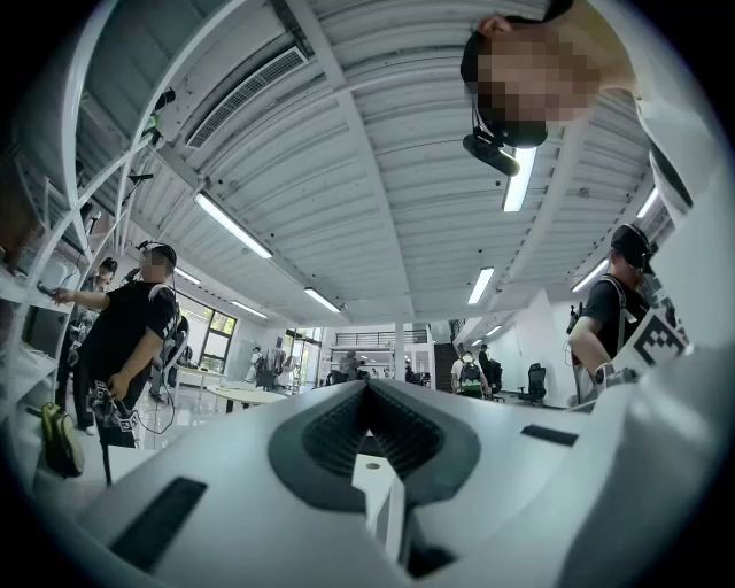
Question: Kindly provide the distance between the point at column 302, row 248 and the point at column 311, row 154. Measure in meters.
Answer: 1.462 m

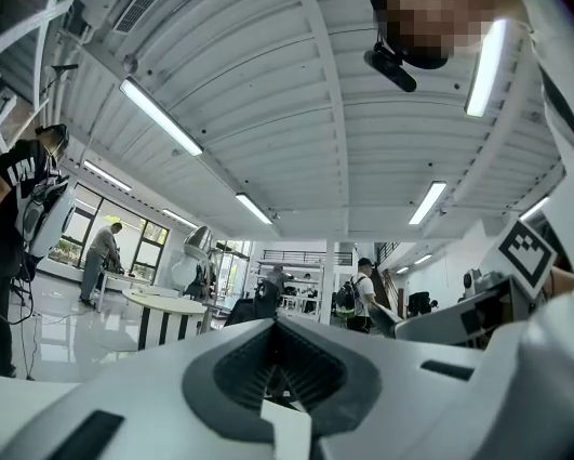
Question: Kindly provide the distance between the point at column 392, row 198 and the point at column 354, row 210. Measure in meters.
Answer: 0.835 m

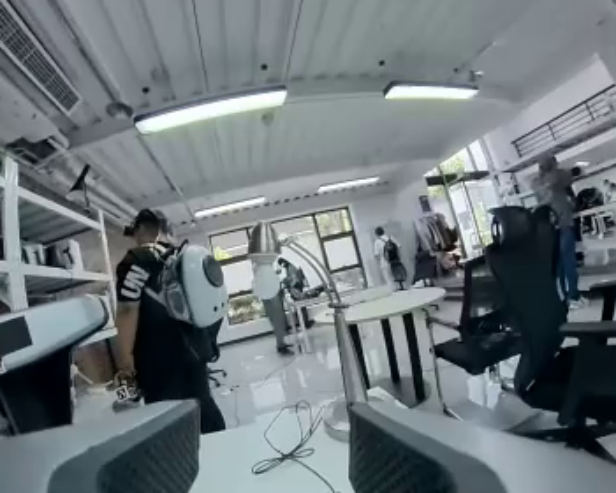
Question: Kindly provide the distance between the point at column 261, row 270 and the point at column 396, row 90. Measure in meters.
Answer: 2.556 m

